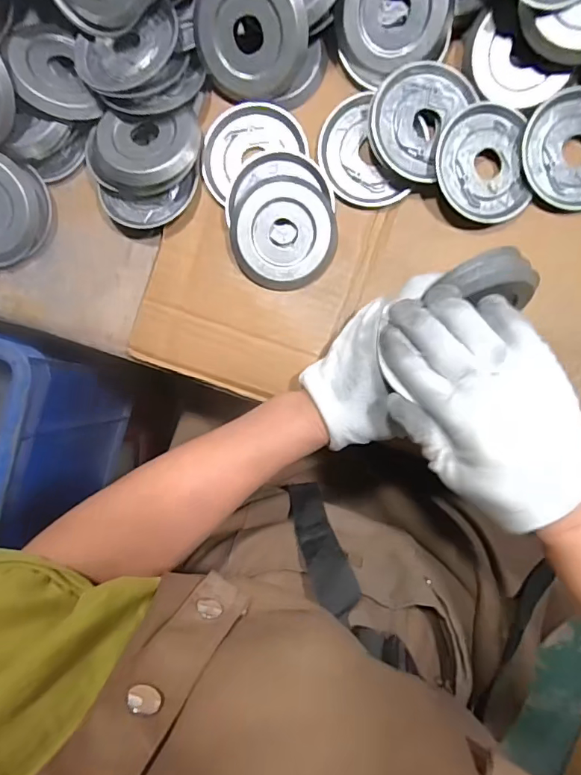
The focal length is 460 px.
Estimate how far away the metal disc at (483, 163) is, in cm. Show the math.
Edge pixels: (483, 101), (483, 226)
Physical size: about 9.7 cm
Size in pixels = 226 - 101 = 125 px
Depth = focal length * physical size / size in pixels = 460 * 9.7 / 125 = 35.7 cm
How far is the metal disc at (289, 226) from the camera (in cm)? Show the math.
Edge pixels: (281, 176), (281, 291)
Physical size: about 9.3 cm
Size in pixels = 291 - 176 = 115 px
Depth = focal length * physical size / size in pixels = 460 * 9.3 / 115 = 37.2 cm
